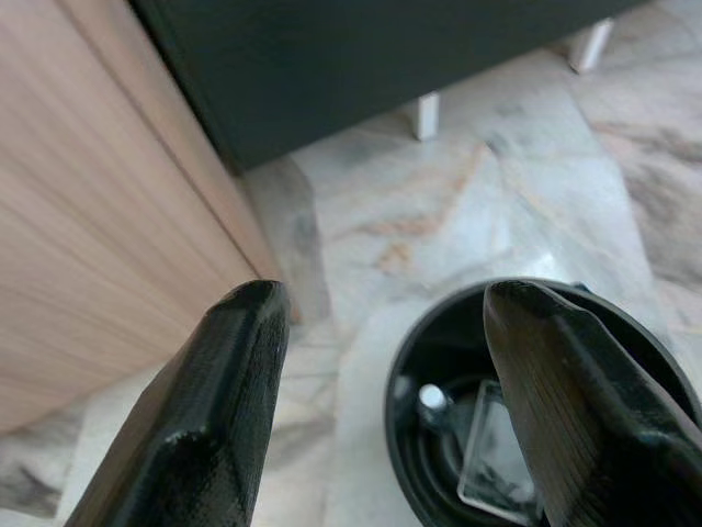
Find the bin. Give the pixel, then the depth in millimetres. -> (x=410, y=361), 463 mm
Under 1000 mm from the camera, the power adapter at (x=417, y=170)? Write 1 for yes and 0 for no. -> I can't answer that: there isn't a power adapter in the photo.
